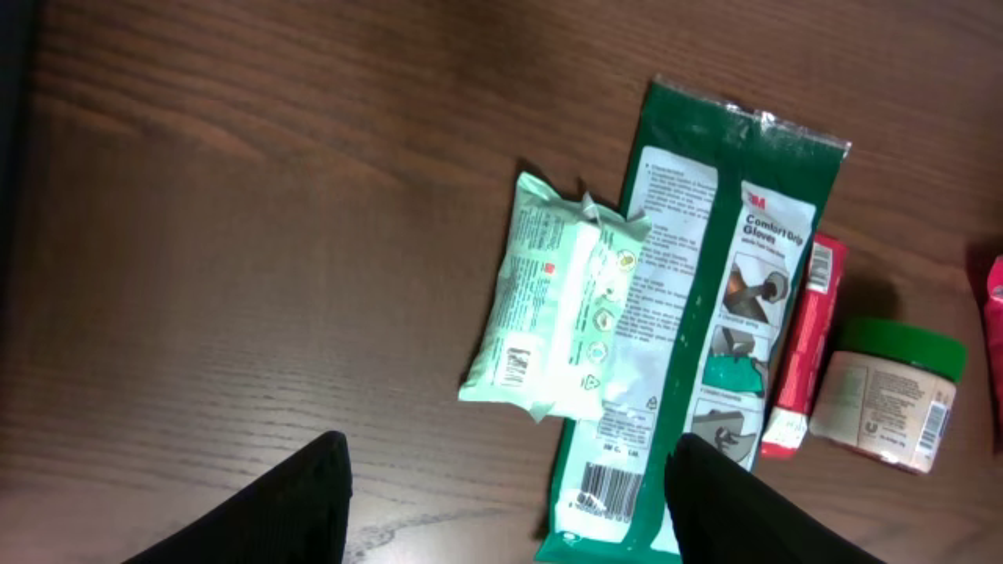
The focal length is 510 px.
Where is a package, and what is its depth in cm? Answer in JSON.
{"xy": [569, 263], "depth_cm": 27.8}
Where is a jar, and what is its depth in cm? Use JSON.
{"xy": [897, 365], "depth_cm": 30.2}
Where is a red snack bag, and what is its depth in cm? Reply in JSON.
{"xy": [785, 431], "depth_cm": 34.1}
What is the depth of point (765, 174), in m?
0.33
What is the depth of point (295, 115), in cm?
27.3
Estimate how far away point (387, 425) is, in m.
0.29
